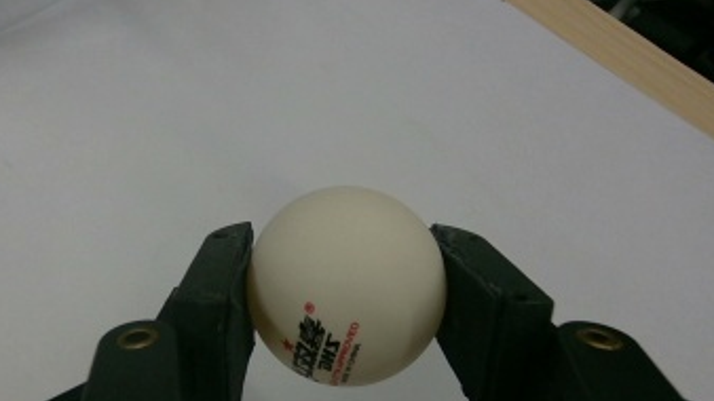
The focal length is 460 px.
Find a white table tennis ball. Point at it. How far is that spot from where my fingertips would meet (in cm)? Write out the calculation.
Where the fingertips would meet: pixel (339, 260), depth ≈ 11.2 cm
White table tennis ball: pixel (345, 271), depth ≈ 7.3 cm
Ahead = object depth - fingertip depth = 7.3 - 11.2 = -3.9 cm
Right of the fingertips ≈ -0.2 cm
Down from the fingertips ≈ -0.1 cm
Straight-line distance = sqrt(ahead^2 + right^2 + down^2) = sqrt((-3.9)^2 + (-0.2)^2 + (-0.1)^2) = 3.9 cm
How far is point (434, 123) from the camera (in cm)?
23.8
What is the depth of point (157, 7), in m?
0.251
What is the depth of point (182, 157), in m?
0.207
